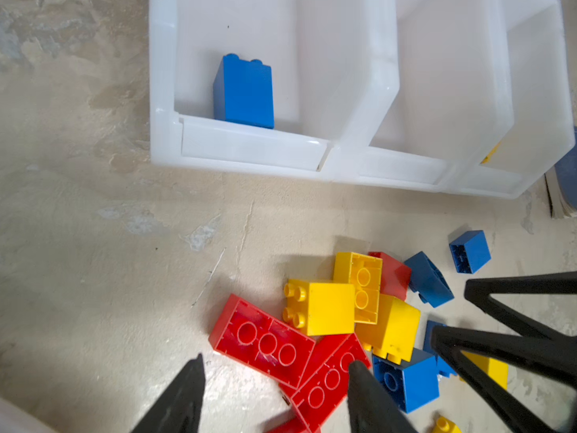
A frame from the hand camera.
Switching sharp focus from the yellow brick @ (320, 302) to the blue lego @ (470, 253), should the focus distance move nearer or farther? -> Farther.
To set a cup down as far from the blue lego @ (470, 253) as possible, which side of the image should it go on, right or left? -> Left.
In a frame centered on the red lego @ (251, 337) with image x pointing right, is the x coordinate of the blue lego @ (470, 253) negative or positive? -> Positive.
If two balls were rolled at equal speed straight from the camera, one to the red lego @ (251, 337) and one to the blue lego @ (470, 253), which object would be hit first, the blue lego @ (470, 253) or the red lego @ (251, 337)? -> The red lego.
